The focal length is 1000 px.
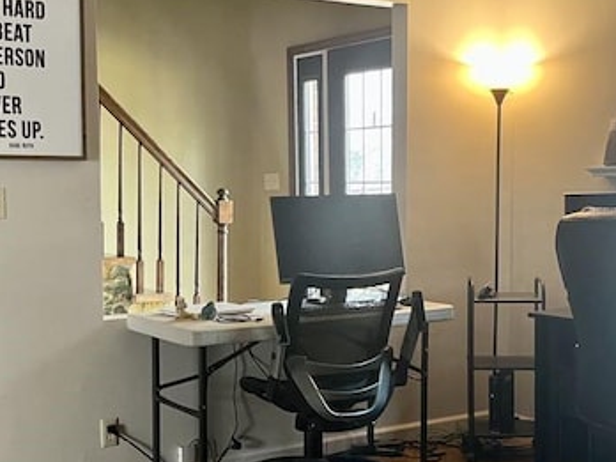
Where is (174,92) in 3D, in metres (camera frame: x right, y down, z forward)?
(-0.84, -0.87, 6.39)

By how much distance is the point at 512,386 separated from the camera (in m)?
4.62

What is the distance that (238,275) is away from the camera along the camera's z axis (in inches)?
258

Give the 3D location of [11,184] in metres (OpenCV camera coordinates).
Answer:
(-1.09, -0.17, 3.74)

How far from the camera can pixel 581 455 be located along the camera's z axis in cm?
387

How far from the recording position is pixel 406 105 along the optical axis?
476 centimetres

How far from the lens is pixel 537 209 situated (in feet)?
16.0

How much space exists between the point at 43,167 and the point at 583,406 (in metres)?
2.15

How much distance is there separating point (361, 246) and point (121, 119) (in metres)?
1.43

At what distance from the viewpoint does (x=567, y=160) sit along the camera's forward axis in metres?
4.72

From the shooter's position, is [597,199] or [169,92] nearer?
[597,199]

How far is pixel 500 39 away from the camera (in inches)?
198

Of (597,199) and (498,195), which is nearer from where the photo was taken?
(597,199)

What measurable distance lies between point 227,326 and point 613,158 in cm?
193

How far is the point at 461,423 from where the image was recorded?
4982 mm

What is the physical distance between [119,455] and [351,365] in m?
1.05

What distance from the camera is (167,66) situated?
6363 mm

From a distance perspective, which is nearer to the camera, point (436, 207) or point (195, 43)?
point (436, 207)

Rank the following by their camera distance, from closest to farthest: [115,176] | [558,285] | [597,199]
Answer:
[597,199], [558,285], [115,176]

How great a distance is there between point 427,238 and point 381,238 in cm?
76

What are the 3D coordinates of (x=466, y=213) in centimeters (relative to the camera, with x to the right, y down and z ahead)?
(78, -9, 496)

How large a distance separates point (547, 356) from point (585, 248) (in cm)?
93

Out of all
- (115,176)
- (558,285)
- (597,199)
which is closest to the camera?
(597,199)
